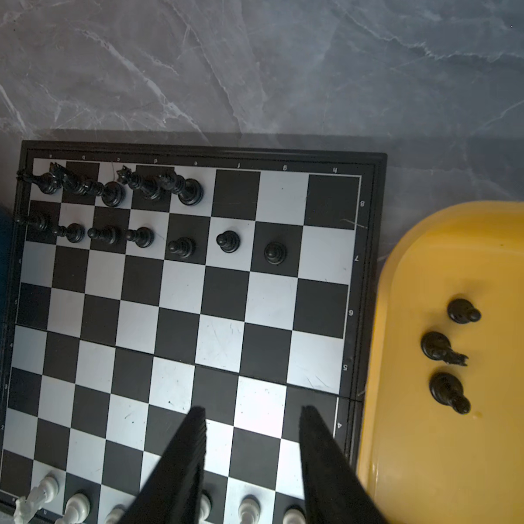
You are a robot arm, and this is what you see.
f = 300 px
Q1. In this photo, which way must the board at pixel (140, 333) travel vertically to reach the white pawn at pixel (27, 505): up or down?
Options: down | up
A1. down

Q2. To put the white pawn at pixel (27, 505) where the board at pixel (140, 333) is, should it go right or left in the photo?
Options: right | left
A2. right

